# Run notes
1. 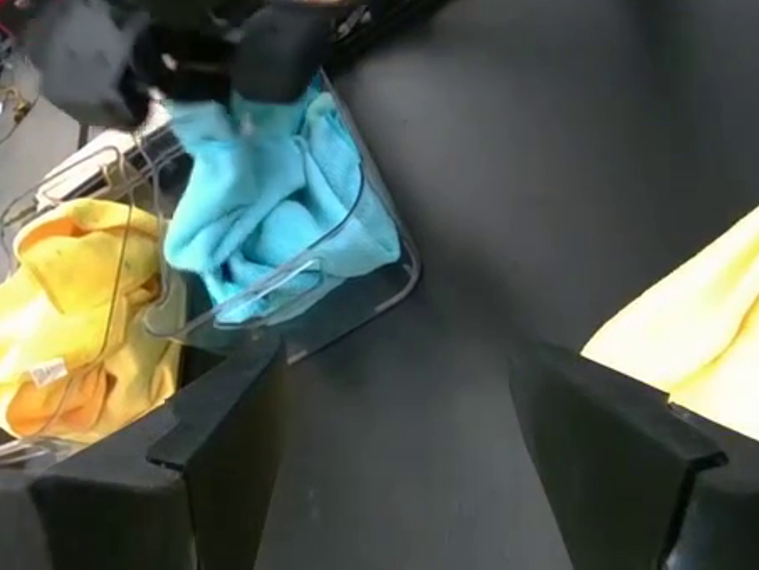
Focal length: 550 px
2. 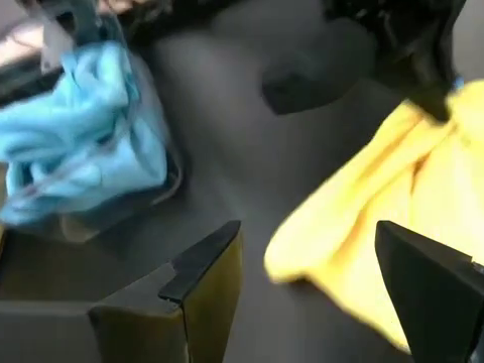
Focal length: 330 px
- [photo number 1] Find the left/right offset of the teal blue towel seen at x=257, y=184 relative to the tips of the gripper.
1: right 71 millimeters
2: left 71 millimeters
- 2
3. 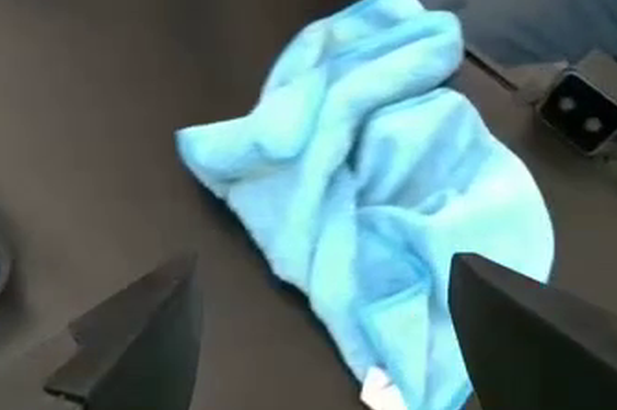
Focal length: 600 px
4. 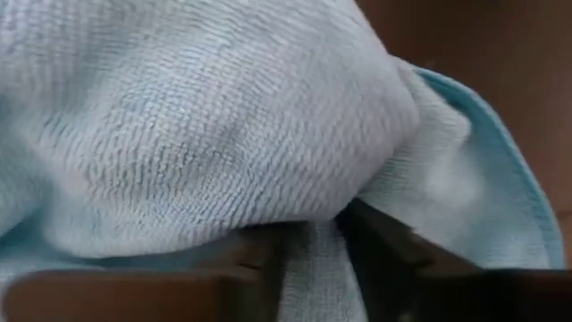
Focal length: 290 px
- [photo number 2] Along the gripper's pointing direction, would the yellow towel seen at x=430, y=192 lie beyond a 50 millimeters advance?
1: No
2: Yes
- 2
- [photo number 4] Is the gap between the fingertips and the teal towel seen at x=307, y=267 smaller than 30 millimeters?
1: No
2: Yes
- 2
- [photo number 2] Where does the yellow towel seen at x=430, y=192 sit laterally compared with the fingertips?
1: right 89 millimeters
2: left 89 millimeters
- 1
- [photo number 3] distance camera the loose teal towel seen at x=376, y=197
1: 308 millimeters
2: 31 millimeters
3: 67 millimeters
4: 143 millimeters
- 1
